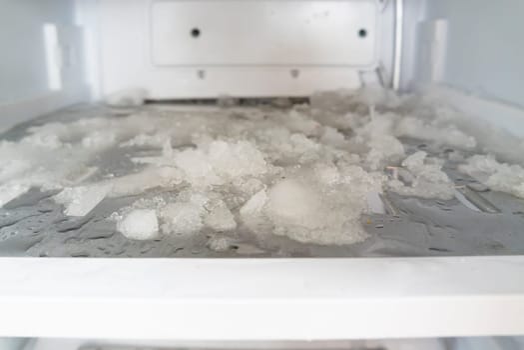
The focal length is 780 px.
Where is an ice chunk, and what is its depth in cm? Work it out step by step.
Pixel: (434, 132)
Opposite edges: (397, 124), (476, 142)
Apparent size = √((476 - 397)² + (142 - 124)²) = 81 px
True size ≈ 8.5 cm
Distance from the camera = focal length · true size / apparent size = 780 · 8.5 / 81 = 81.9 cm
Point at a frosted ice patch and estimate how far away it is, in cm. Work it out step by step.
Pixel: (423, 178)
Opposite edges: (392, 179), (453, 185)
Apparent size = √((453 - 392)² + (185 - 179)²) = 61 px
True size ≈ 5.2 cm
Distance from the camera = focal length · true size / apparent size = 780 · 5.2 / 61 = 66.5 cm
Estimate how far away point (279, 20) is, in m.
1.096
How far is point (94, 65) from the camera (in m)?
1.106
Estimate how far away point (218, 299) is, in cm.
47.8
